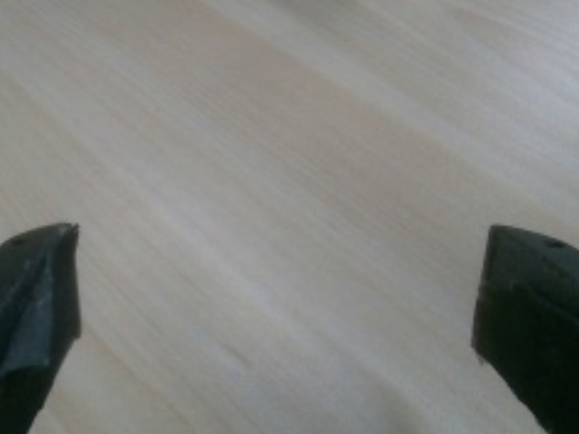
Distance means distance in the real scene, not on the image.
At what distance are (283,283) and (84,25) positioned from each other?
0.14 m

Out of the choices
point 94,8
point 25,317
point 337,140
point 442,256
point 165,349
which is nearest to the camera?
point 25,317

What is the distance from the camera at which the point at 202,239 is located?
15.7cm

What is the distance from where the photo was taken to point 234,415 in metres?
0.13

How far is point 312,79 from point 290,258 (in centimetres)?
7.4

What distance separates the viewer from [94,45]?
0.20 metres

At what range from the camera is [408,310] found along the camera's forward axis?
149mm

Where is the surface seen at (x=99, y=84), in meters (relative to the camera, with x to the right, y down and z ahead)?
(-0.070, -0.049, 0.190)

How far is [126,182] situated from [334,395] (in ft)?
0.29

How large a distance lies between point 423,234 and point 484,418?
0.171 ft

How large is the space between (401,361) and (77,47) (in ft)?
0.54

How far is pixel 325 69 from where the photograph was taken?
7.81 inches

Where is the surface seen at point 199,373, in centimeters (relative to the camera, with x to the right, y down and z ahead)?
(-2.3, 4.0, 13.5)

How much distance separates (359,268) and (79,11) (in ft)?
0.52

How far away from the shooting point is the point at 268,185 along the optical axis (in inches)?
6.64

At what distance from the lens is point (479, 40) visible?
0.21 metres

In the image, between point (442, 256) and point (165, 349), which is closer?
point (165, 349)

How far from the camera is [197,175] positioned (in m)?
0.17

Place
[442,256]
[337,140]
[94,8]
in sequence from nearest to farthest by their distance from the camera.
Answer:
1. [442,256]
2. [337,140]
3. [94,8]

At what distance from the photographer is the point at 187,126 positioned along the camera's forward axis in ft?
0.59

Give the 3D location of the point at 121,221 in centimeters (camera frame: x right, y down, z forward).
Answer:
(-5.1, 0.1, 15.9)

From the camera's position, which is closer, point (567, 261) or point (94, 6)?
point (567, 261)
